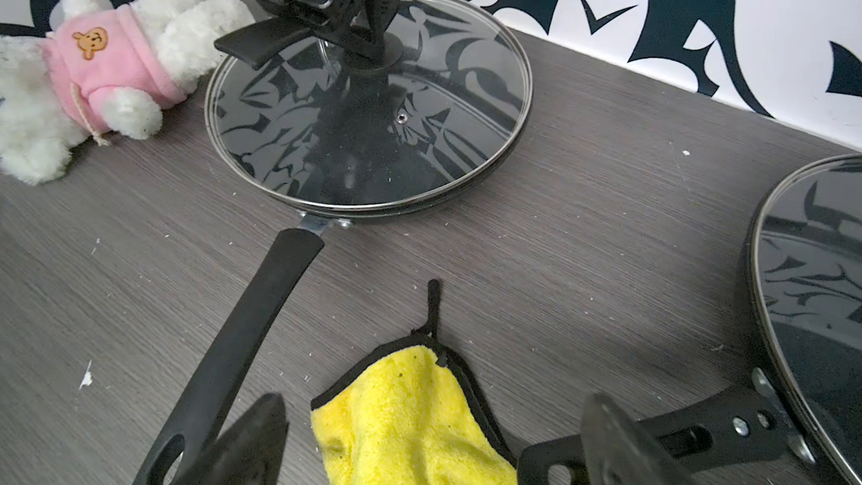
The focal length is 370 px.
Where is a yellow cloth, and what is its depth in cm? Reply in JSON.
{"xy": [415, 470], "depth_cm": 24.1}
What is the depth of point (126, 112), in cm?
37.8
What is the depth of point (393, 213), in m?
0.288
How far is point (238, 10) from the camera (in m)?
0.403
